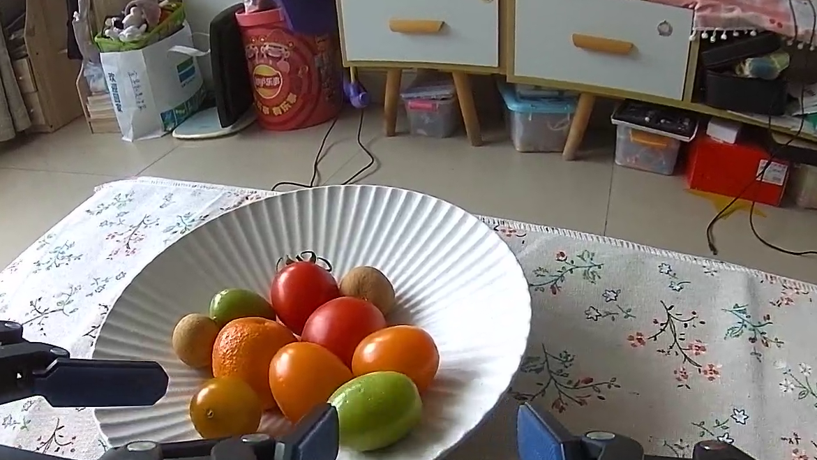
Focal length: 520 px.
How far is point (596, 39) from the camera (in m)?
0.90
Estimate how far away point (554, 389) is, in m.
0.24
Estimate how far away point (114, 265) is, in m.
0.34
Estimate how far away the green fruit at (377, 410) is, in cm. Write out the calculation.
Real size ≈ 2.6 cm
Endpoints: (368, 374), (386, 445)
Apparent size = √((386 − 368)² + (445 − 374)²) = 73 px
Depth = focal length × real size ÷ apparent size = 520 × 2.6 ÷ 73 = 18.5 cm
